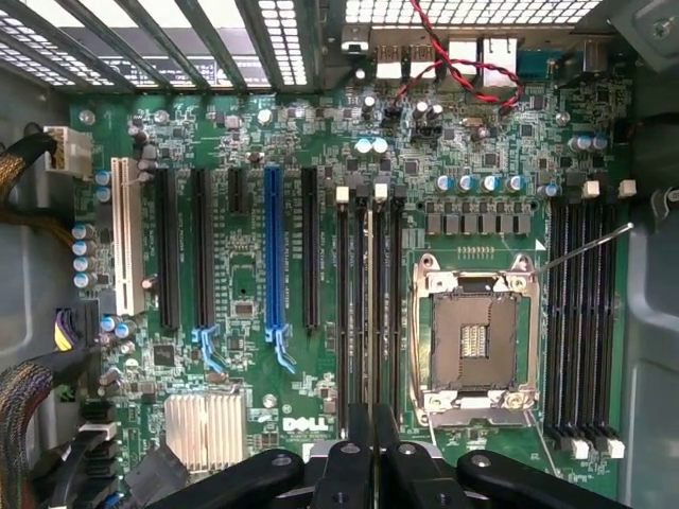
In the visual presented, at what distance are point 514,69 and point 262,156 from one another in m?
0.140

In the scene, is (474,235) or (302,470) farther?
(474,235)

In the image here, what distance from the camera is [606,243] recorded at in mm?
240

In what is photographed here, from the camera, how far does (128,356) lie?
9.69 inches

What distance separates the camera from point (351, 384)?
0.247 m

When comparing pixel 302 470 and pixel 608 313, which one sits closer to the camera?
pixel 302 470

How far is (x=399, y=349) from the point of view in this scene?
24.6 centimetres

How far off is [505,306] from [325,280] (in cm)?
10.8

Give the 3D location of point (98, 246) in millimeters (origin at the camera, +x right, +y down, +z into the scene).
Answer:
(-139, -7, 240)

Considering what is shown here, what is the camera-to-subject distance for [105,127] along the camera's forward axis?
237 millimetres

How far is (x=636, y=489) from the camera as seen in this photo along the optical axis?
0.808 ft

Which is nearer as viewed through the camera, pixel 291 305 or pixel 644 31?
pixel 644 31

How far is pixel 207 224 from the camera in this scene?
0.784ft

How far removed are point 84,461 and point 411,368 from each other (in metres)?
0.194

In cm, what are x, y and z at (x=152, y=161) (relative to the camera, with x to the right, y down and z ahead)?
(-10.6, -5.5, 23.5)

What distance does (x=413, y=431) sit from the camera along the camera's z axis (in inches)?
9.86

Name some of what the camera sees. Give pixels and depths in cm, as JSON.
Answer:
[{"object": "ram", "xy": [369, 319], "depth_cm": 24.0}, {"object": "heatsink", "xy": [207, 429], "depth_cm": 24.3}, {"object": "CPU socket", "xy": [472, 339], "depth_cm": 24.7}]

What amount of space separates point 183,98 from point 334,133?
0.089 m
